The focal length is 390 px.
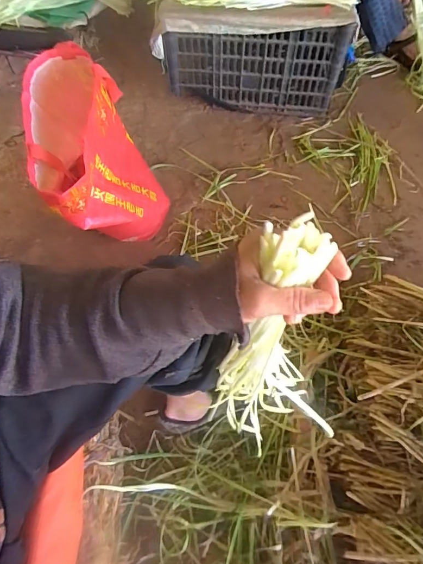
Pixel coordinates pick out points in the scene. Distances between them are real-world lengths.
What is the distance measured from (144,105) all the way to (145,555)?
1.177 metres

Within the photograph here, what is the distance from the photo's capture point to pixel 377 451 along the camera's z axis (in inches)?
26.66

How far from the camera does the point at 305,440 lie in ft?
2.456

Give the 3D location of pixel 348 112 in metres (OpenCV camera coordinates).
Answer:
(0.439, -0.543, 1.220)

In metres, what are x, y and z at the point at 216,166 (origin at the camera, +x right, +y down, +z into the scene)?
(0.016, -0.332, 1.111)

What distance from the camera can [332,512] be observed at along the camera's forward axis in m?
0.697

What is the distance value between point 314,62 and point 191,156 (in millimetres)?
428

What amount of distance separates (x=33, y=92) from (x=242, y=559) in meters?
0.936

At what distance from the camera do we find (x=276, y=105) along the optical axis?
1.191 meters

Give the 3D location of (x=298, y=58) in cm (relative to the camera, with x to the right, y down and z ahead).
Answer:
(24.2, -61.9, 105.0)

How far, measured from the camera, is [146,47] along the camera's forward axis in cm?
127.1

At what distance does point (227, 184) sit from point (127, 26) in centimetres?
65.9

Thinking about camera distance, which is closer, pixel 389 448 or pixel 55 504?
pixel 55 504

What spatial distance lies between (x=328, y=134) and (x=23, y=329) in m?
1.096

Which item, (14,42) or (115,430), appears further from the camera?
(14,42)

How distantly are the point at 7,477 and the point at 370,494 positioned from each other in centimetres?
54.0

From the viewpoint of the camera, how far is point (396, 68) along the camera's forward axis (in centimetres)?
132.5

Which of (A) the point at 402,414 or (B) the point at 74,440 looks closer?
(B) the point at 74,440

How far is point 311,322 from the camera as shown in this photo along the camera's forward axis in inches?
34.69

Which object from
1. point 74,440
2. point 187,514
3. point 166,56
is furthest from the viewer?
point 166,56

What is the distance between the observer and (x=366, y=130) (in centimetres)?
119.5

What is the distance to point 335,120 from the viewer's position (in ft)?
3.957

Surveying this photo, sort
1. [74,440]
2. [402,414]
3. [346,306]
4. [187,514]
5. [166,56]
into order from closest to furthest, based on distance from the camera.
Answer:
[74,440]
[402,414]
[187,514]
[346,306]
[166,56]
